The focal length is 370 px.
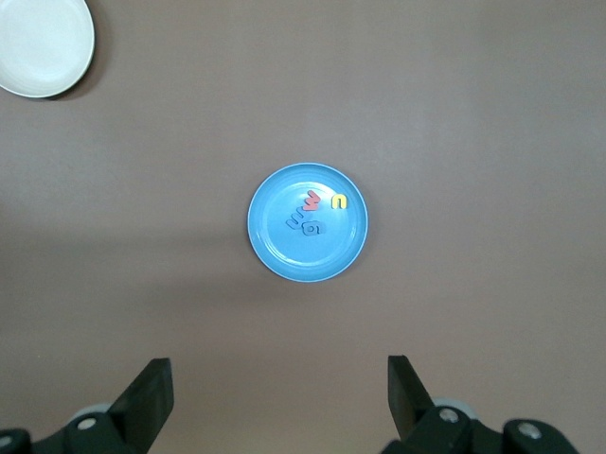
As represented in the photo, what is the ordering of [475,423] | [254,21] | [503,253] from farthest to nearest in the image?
1. [503,253]
2. [254,21]
3. [475,423]

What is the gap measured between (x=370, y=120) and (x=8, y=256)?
0.67m

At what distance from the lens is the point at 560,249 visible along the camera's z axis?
2.056 feet

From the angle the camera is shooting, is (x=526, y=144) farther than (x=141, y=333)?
No

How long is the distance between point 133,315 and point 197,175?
276mm

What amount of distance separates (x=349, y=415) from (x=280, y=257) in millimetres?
319

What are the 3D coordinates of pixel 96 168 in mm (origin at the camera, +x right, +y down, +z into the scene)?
(-355, -102, 618)

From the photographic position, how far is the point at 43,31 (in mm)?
587

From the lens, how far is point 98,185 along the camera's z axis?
62.1cm

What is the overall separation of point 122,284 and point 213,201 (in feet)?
0.72

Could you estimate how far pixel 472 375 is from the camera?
0.65 m

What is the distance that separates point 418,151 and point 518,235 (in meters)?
0.23

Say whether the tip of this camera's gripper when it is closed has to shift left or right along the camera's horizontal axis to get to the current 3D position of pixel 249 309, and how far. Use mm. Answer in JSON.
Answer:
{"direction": "left", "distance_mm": 87}

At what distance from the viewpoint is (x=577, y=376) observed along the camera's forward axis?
2.143 ft

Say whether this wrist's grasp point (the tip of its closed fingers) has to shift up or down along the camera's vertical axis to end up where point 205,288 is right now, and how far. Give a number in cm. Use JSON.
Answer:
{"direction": "down", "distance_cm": 4.4}

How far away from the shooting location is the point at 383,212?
0.62 metres

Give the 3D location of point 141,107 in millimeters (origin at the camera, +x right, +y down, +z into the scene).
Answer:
(-272, -202, 605)

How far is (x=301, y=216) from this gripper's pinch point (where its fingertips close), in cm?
46.3

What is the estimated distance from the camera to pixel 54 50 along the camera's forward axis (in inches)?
23.20

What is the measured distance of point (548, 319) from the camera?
0.64 metres

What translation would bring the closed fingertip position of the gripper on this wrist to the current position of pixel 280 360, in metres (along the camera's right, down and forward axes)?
(-0.032, 0.177, 0.490)

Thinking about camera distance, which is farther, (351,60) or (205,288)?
(205,288)

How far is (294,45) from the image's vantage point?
592mm

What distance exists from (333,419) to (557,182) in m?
0.57

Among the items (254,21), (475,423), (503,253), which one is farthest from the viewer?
(503,253)

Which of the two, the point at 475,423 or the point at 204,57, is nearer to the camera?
the point at 475,423

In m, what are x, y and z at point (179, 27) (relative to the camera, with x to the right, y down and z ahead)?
(-0.204, -0.326, 0.590)
